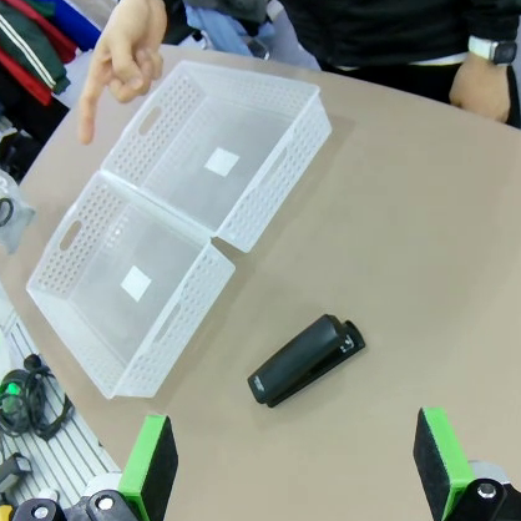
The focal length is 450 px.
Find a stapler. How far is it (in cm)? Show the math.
Location: (305, 359)
Opposite edges: (252, 392), (353, 324)
Apparent size = √((353 - 252)² + (392 - 324)²) = 122 px
True size ≈ 12.1 cm
Depth = focal length × true size / apparent size = 450 × 12.1 / 122 = 44.6 cm
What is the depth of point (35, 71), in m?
1.52
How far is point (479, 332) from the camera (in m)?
0.40
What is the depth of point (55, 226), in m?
0.77
